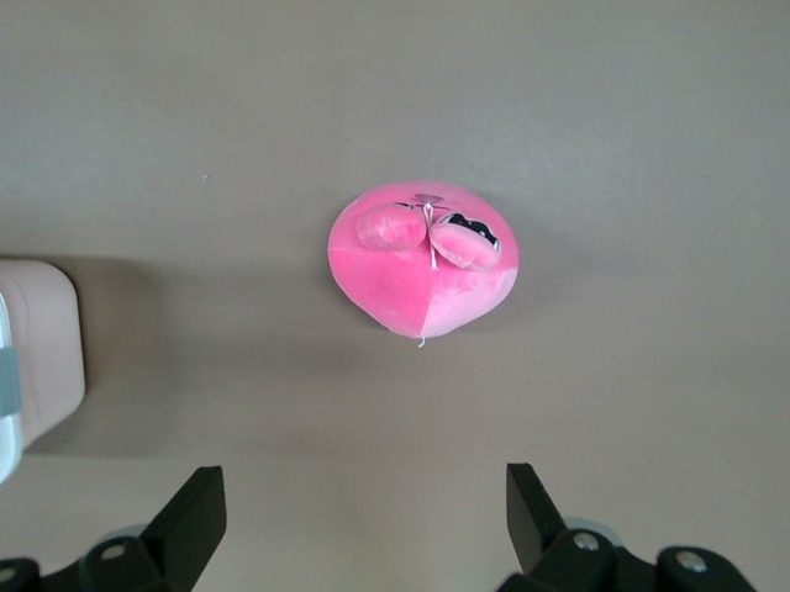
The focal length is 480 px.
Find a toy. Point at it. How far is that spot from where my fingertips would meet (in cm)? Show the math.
Where the fingertips would meet: at (366, 471), depth ≈ 16.4 cm
Toy: at (424, 255), depth ≈ 38.6 cm
Forward = object depth - fingertip depth = 38.6 - 16.4 = 22.2 cm
Right of the fingertips ≈ 3.2 cm
Down from the fingertips ≈ -9.4 cm
Total distance = sqrt(forward^2 + right^2 + down^2) = sqrt(22.2^2 + 3.2^2 + (-9.4)^2) = 24.3 cm
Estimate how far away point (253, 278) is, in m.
0.559
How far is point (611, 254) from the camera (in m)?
0.531
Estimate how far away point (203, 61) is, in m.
0.520
